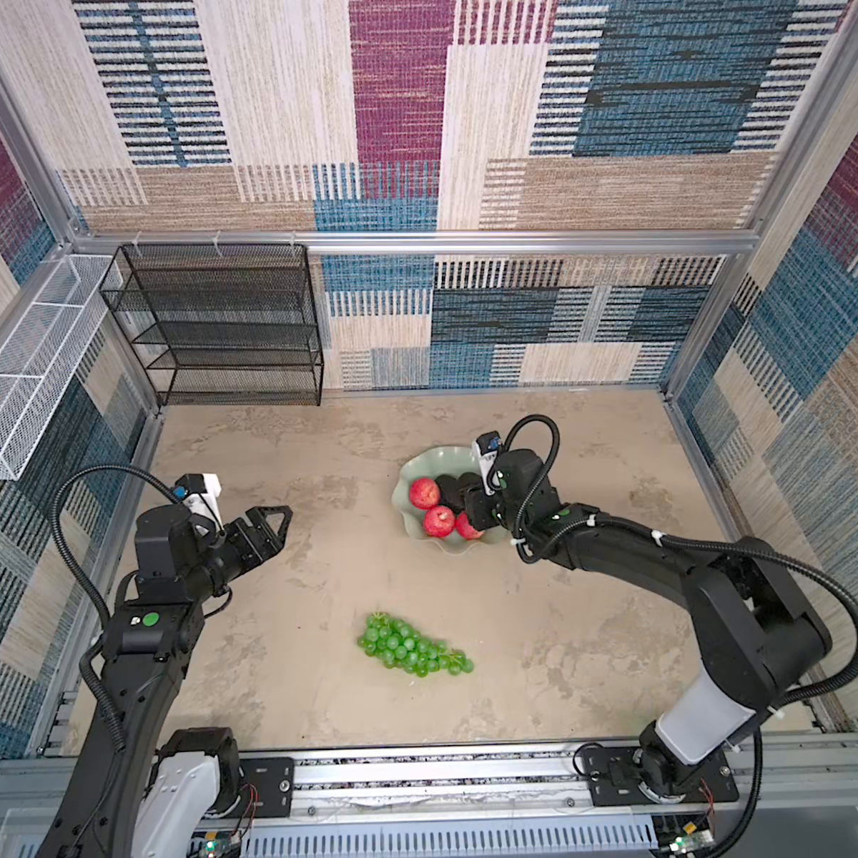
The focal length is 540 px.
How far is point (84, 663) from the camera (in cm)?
50.5
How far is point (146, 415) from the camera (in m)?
1.264
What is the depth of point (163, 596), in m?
0.584
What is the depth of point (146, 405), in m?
1.245
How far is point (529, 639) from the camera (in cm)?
87.7
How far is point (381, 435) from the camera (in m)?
1.159
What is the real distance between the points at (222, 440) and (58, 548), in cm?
57.1
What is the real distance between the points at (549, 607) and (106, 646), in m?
0.675
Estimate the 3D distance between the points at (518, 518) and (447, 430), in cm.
47.6
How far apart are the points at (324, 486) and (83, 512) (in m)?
0.444
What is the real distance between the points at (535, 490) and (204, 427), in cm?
76.8
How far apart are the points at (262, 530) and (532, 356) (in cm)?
77.9
